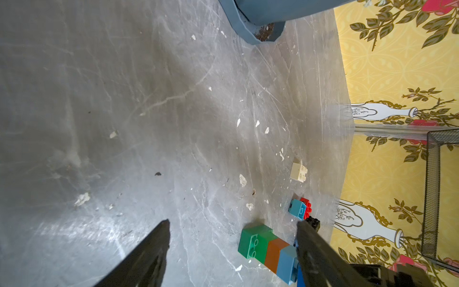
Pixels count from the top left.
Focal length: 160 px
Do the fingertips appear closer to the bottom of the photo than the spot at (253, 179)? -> Yes.
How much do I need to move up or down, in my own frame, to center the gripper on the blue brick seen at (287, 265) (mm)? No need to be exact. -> The gripper's vertical error to the blue brick seen at (287, 265), expressed in its own frame, is 148 millimetres down.
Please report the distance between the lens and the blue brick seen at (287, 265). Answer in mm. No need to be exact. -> From the viewpoint of this photo, the blue brick seen at (287, 265) is 212 millimetres away.
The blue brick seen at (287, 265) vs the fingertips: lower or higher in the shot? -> In the shot, the blue brick seen at (287, 265) appears lower than the fingertips.
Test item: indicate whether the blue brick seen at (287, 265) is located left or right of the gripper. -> For alignment with the blue brick seen at (287, 265), the direction of travel is right.
